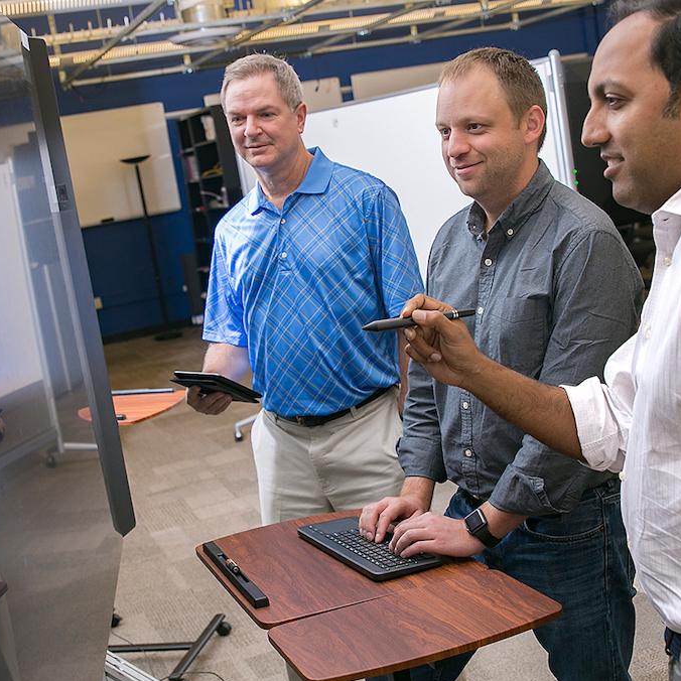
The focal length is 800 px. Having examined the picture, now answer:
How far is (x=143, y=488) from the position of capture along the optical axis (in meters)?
4.44

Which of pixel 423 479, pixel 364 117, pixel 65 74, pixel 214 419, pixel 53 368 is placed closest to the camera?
pixel 53 368

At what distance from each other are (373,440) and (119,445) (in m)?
0.96

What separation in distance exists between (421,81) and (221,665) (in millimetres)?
9434

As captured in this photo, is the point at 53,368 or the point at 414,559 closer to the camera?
the point at 53,368

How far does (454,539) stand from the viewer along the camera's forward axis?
130cm

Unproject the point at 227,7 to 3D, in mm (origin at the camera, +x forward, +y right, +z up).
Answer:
(7557, -1076, 3159)

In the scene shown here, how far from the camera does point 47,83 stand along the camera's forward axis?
3.29ft

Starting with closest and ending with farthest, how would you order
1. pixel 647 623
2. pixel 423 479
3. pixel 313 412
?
pixel 423 479, pixel 313 412, pixel 647 623

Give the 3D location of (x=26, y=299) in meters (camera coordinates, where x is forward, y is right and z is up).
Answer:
(0.73, -0.29, 0.04)

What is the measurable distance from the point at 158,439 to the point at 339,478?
3.66 m

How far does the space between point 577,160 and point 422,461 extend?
3387 millimetres

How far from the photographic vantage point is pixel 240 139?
1970mm

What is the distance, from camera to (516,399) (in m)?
1.21

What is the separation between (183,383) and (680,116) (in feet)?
4.04

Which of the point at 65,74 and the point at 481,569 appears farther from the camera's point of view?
the point at 65,74

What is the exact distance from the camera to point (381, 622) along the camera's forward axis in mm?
1088

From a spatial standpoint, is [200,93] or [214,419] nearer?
[214,419]

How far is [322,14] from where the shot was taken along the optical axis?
7921mm

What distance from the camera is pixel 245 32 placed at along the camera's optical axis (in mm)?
7679

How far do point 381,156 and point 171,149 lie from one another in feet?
20.0

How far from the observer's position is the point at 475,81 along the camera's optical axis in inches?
54.8

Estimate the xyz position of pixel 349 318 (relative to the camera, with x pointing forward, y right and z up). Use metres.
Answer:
(1.98, 0.02, 0.05)
